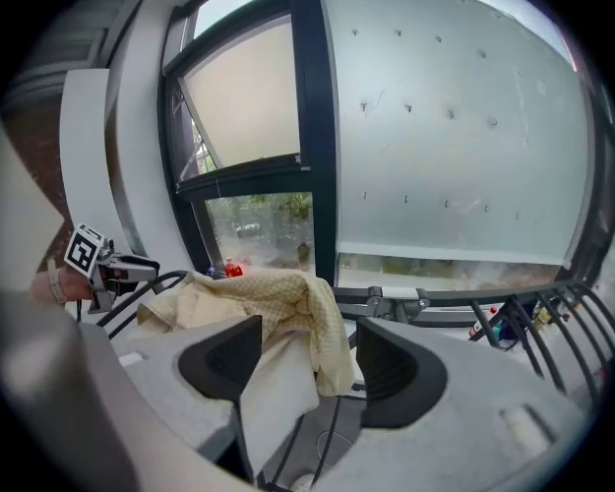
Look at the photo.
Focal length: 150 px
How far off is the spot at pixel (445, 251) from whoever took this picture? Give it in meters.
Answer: 0.475 meters
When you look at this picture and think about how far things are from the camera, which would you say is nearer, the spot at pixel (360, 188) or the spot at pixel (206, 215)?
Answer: the spot at pixel (360, 188)
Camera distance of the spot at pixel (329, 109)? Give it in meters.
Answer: 0.314 meters
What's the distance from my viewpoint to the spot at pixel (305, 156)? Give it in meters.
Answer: 0.411 meters
